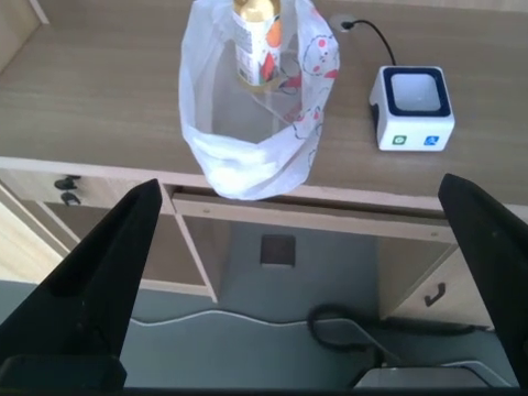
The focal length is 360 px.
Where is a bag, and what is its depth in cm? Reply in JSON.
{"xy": [251, 132], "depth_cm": 53.3}
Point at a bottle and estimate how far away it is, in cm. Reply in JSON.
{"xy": [254, 55], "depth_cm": 52.6}
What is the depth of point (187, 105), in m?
0.43
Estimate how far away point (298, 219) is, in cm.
59.7
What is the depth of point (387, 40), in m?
0.66
